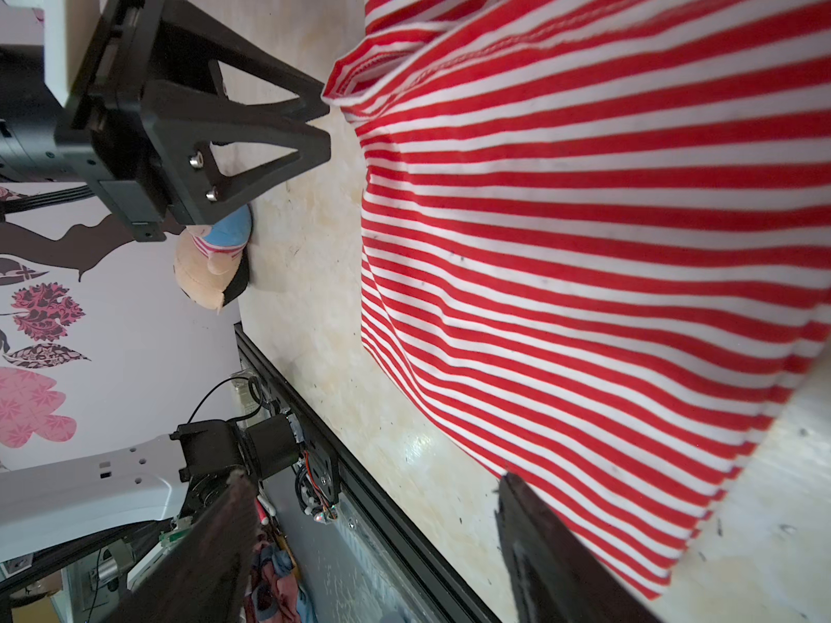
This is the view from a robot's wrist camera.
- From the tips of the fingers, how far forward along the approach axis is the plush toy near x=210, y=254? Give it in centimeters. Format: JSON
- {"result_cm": 36.4}
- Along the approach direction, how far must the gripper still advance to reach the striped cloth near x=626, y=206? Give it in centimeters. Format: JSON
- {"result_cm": 5.2}
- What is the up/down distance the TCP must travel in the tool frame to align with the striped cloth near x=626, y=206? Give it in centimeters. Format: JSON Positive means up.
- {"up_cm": 6.3}
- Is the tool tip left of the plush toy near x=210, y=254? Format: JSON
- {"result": false}
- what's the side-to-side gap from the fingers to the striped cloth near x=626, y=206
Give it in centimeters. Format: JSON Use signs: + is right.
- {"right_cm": 8.0}
